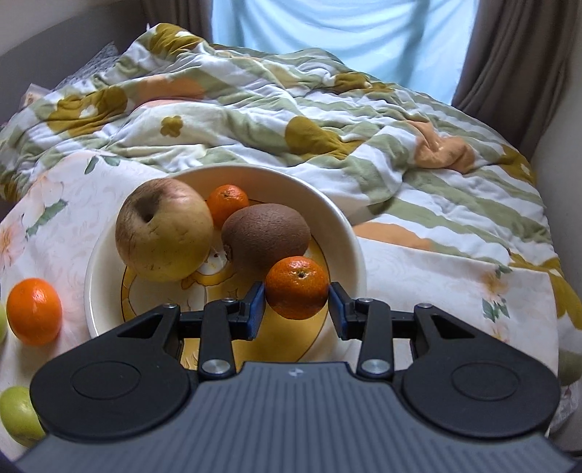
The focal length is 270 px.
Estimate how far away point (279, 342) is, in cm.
16.2
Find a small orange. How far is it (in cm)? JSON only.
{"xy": [295, 285], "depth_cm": 12.5}
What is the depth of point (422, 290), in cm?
19.9
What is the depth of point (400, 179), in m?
0.549
